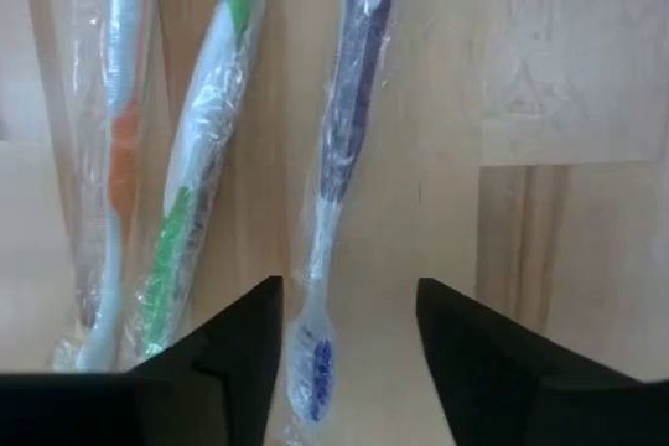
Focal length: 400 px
(1) If the gripper were to line up with the orange-marked toothbrush at (122,174), would it shift left or right?
Solution: left
(2) Compute the x-y correction (end-effector frame, no approach) needed to point the gripper at the purple-handled toothbrush at (337,185). Give it in centimetres.
Solution: left: 0.3 cm and up: 2.6 cm
(3) what in-plane offset gets the end effector aligned with the green-and-white toothbrush at (195,161) in the wrist cam view
Give it in centimetres.
Solution: left: 4.4 cm and up: 3.2 cm
(4) What is the forward (approach-axis) distance from the jaw tips to the purple-handled toothbrush at (337,185)? Give it in centimetres.
Solution: around 1.7 cm
(5) Vertical misalignment, gripper frame, to the orange-marked toothbrush at (122,174): how much and which way? Give it in centimetres.
Solution: up: 2.6 cm
(6) Camera-to-orange-marked toothbrush at (122,174) range? Give it in centimetres.
Solution: around 12.6 cm
